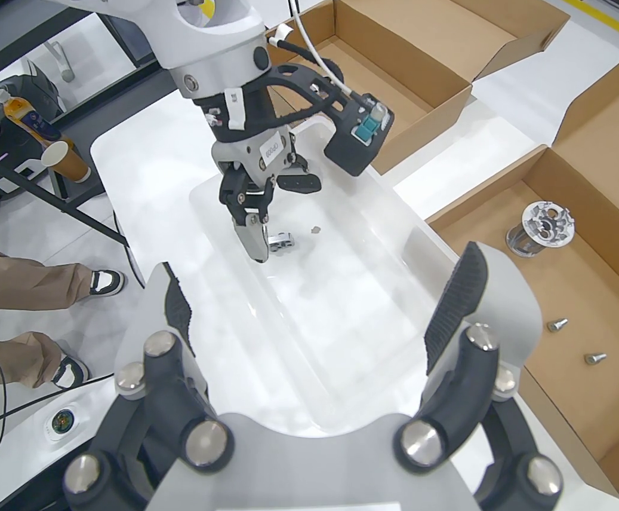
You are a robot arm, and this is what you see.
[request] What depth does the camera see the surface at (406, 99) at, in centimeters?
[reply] 44.5 cm
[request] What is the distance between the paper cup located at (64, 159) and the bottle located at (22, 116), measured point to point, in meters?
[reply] 0.156 m
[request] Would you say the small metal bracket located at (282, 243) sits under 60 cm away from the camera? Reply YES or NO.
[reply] YES
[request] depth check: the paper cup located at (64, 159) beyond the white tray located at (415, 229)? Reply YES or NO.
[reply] YES
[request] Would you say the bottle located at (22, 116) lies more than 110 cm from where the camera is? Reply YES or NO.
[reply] NO
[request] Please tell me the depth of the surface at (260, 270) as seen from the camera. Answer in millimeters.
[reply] 394 mm
